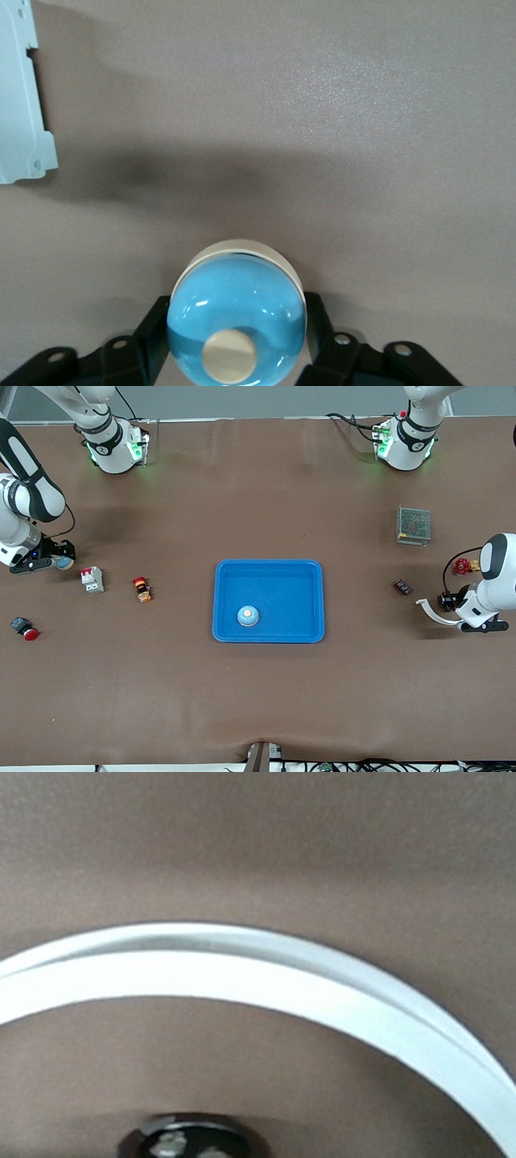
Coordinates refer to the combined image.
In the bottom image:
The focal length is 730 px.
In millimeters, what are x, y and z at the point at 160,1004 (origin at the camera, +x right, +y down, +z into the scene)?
(-19, 8, 142)

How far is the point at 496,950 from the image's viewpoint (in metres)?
0.140

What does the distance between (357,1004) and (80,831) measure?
0.059 m

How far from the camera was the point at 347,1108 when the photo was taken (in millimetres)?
149

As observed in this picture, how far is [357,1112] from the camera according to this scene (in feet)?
0.490

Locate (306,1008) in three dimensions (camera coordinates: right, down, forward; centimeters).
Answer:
(0.8, 0.7, 11.9)

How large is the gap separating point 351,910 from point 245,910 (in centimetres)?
1.9

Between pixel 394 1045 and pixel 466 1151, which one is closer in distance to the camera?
pixel 394 1045

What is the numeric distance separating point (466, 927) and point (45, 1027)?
0.083 m

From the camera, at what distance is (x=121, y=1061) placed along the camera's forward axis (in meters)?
0.146

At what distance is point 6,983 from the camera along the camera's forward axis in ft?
0.390

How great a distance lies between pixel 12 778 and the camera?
0.425 ft

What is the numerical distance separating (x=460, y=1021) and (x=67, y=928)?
0.078 meters

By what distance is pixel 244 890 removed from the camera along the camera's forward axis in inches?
5.36

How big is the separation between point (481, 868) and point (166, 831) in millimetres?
57

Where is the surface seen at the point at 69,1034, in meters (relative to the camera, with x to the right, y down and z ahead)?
(-0.038, 0.014, 0.144)

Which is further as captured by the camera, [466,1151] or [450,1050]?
[466,1151]

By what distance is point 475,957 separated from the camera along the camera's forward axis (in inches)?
5.53

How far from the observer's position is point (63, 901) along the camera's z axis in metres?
0.136

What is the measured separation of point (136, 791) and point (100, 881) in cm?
1.8
